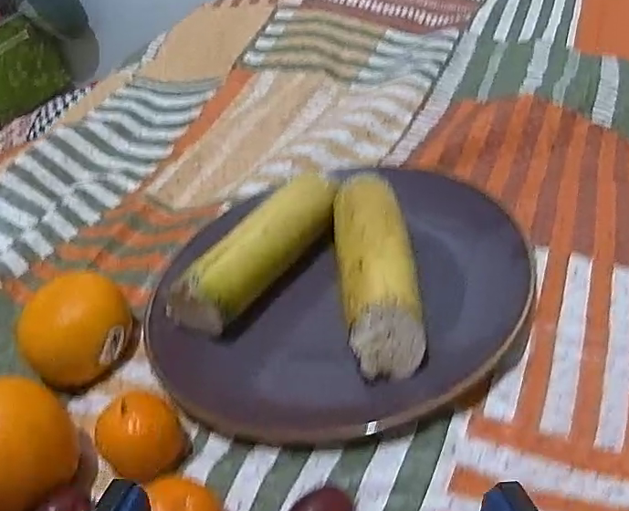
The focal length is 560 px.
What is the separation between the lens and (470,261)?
0.27 metres

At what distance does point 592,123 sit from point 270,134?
0.25 meters

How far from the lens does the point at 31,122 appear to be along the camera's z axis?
991mm

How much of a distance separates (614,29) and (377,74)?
10.25 inches

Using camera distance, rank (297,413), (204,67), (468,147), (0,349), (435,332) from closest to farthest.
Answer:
1. (297,413)
2. (435,332)
3. (0,349)
4. (468,147)
5. (204,67)

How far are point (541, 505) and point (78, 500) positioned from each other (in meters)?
0.18

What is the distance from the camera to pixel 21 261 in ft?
1.15

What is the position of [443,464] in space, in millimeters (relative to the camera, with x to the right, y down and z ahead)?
(49, 77, 197)

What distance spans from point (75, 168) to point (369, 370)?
346 mm

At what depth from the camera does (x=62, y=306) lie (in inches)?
10.35

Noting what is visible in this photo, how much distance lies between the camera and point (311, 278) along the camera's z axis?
11.58 inches

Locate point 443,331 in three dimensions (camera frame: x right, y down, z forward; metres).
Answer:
(0.057, 0.033, 0.243)

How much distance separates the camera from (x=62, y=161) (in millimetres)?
453

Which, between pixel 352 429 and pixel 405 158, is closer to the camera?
pixel 352 429

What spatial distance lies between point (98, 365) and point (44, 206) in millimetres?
211

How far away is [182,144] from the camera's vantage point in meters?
0.46

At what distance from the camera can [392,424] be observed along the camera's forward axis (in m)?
0.20

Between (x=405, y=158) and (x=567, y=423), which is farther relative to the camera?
(x=405, y=158)

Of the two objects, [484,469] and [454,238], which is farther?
[454,238]

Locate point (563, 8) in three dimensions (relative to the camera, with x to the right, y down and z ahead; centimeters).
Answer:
(26.4, -27.7, 52.9)

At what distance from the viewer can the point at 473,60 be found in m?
0.48

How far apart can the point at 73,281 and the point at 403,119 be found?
267 millimetres

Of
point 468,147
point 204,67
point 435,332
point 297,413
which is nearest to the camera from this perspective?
point 297,413
